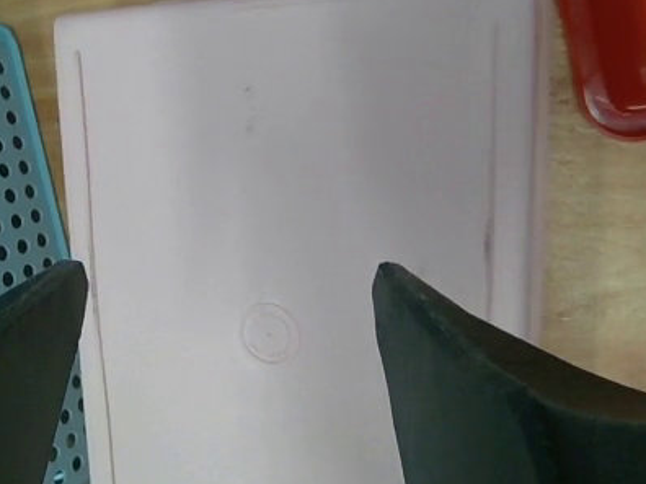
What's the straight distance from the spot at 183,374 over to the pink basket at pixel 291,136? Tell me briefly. It's about 11.3 centimeters.
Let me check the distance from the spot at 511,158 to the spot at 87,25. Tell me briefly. I get 17.4 centimeters.
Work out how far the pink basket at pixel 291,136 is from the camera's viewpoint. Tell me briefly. The camera is 23.6 centimeters from the pink basket at pixel 291,136.
